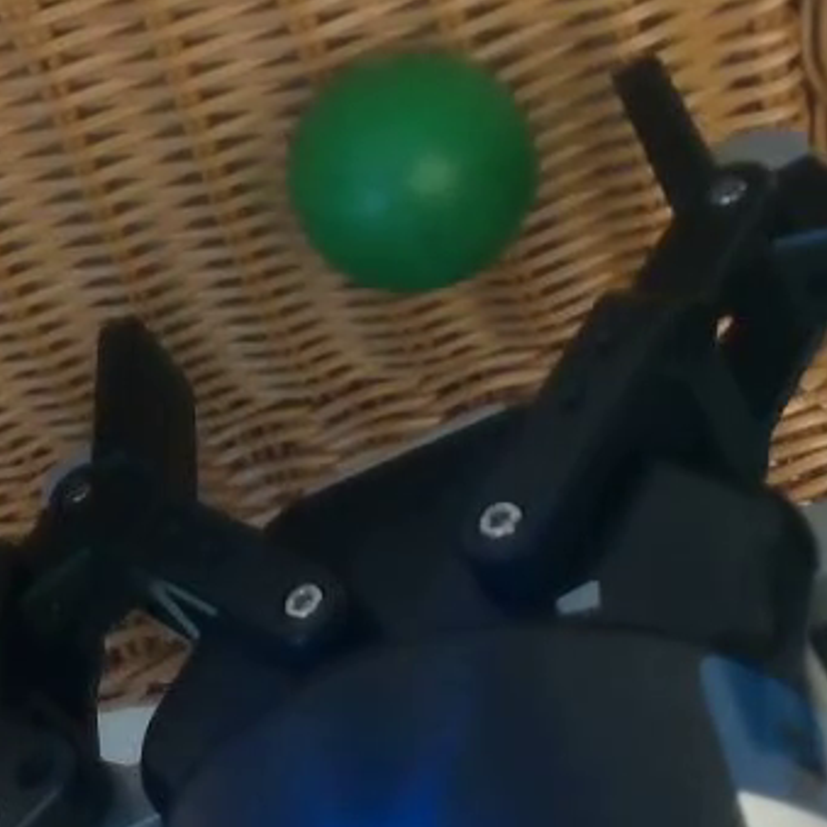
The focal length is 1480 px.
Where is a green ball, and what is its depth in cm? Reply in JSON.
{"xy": [411, 154], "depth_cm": 26.3}
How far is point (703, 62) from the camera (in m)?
0.280
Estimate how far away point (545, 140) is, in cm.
28.9
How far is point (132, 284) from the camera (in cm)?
31.1
